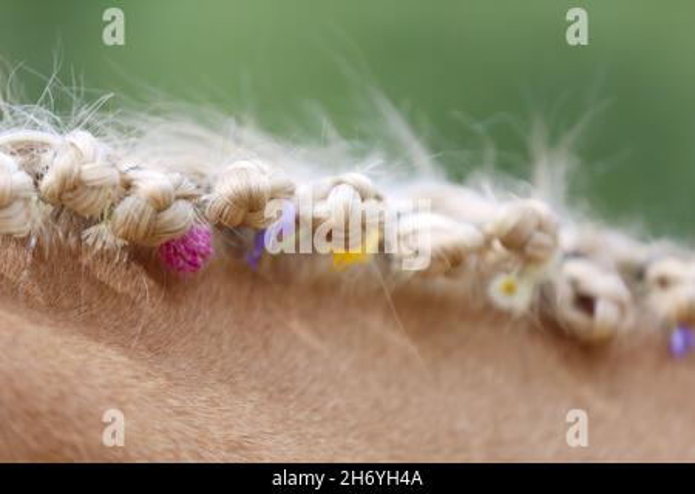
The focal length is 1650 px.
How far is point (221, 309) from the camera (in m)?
0.77
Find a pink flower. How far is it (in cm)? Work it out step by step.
Position in the image: (187, 250)
Endpoints: (166, 264), (210, 236)
Apparent size = sqrt((210 - 166)^2 + (264 - 236)^2) = 52 px
Physical size ≈ 2.4 cm
Depth = focal length * physical size / apparent size = 1650 * 2.4 / 52 = 76.2 cm
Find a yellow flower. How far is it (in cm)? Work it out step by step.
Position in the image: (355, 253)
Endpoints: (334, 266), (377, 240)
Apparent size = sqrt((377 - 334)^2 + (266 - 240)^2) = 50 px
Physical size ≈ 2.5 cm
Depth = focal length * physical size / apparent size = 1650 * 2.5 / 50 = 82.5 cm
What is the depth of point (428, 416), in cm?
82.6
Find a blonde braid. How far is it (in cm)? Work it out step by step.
Position in the image: (246, 195)
Endpoints: (206, 213), (283, 176)
Apparent size = sqrt((283 - 206)^2 + (213 - 176)^2) = 85 px
Physical size ≈ 4.0 cm
Depth = focal length * physical size / apparent size = 1650 * 4.0 / 85 = 77.6 cm
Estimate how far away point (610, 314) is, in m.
0.91
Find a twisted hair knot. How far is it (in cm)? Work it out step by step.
Position in the image: (81, 176)
Endpoints: (68, 135), (94, 215)
Apparent size = sqrt((94 - 68)^2 + (215 - 135)^2) = 84 px
Physical size ≈ 3.8 cm
Depth = focal length * physical size / apparent size = 1650 * 3.8 / 84 = 74.6 cm
